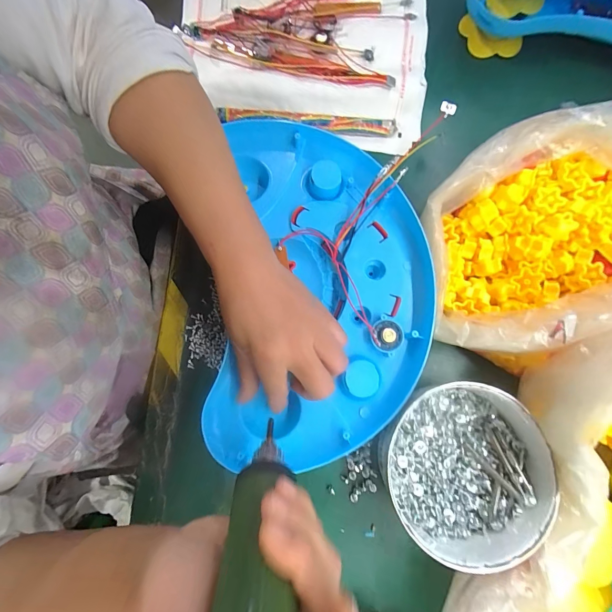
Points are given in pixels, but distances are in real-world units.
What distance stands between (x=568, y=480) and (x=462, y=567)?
0.108m

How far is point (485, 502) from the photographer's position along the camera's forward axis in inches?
11.27

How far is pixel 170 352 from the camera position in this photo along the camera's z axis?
32.7cm

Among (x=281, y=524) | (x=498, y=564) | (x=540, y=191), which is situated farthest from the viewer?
(x=540, y=191)

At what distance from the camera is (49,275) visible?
181mm

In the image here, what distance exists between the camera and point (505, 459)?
283 millimetres

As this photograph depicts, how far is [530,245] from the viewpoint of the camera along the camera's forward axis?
11.39 inches

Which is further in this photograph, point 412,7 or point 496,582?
point 412,7

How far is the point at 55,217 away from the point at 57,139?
0.182ft

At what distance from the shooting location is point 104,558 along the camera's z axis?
0.203 metres

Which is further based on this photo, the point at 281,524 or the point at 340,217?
the point at 340,217

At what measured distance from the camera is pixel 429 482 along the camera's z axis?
0.292 m

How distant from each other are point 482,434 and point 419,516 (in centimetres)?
9.8

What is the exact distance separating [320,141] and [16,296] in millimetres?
283

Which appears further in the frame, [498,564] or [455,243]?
[455,243]

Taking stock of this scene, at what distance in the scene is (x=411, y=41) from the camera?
37.4 centimetres

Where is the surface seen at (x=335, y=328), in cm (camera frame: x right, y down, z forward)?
(2.6, 2.0, 26.7)

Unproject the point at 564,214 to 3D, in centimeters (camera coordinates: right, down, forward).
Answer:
(24.0, -8.5, 28.5)

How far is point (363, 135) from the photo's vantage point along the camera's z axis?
1.215 ft

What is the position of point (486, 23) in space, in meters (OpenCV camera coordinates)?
(0.209, -0.327, 0.356)

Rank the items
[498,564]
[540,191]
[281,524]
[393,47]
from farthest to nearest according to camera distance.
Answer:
[393,47]
[540,191]
[498,564]
[281,524]

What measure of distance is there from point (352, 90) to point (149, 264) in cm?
30.7

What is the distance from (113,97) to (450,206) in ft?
1.012
